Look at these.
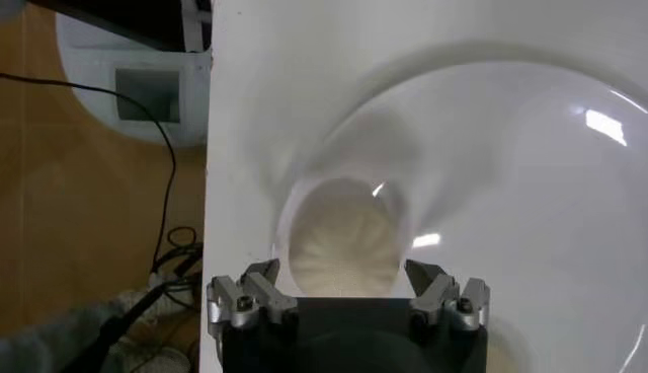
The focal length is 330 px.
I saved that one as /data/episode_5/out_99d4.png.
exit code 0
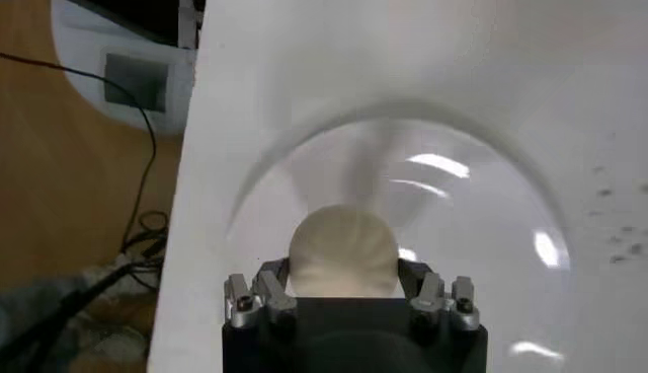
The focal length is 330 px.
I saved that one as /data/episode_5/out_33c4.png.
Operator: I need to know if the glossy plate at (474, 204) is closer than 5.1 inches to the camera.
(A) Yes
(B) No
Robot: (B)
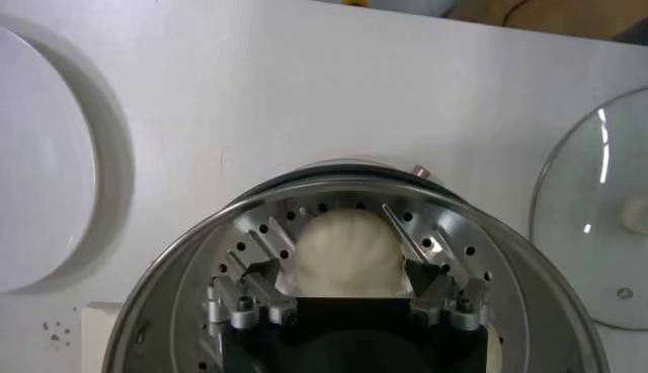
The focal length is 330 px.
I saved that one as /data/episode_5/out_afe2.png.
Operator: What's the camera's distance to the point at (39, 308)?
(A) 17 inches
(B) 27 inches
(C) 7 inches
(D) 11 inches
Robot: (A)
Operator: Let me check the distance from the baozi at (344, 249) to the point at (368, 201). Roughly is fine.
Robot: 2 inches
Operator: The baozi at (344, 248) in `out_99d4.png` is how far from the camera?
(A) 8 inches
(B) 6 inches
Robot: (A)
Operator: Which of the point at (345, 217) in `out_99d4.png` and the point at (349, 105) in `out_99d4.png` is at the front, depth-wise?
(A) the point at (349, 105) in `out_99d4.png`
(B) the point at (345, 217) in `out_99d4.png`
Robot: (B)
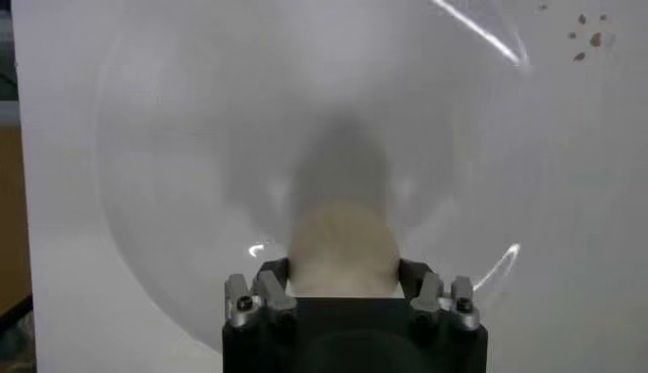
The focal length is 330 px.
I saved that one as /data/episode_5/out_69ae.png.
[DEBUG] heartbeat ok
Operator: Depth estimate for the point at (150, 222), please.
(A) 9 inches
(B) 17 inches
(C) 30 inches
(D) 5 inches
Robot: (A)
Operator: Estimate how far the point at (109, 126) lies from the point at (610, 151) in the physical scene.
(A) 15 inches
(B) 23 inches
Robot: (A)
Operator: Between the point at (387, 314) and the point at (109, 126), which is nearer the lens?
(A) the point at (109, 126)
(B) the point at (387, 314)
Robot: (B)
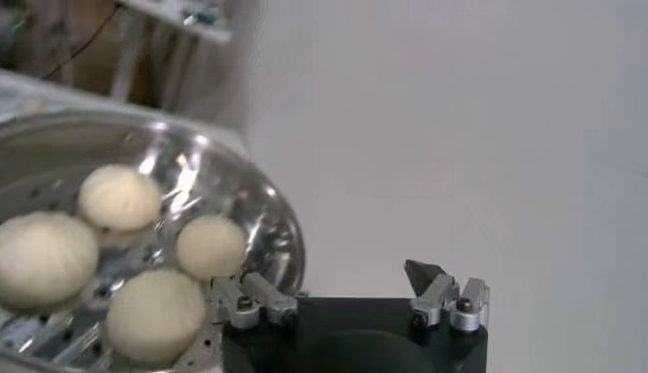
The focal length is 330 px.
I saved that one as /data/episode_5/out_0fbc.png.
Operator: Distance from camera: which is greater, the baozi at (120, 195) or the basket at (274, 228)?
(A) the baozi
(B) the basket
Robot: (B)
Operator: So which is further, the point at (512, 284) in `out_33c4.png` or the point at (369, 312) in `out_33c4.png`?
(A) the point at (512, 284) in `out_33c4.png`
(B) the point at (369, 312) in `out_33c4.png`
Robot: (A)
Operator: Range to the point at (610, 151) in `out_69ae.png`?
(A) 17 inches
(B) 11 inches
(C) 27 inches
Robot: (B)
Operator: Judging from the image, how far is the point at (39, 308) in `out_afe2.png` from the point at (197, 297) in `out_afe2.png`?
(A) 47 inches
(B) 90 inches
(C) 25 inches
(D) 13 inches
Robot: (D)
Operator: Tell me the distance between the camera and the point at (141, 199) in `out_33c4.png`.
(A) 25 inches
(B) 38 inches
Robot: (B)
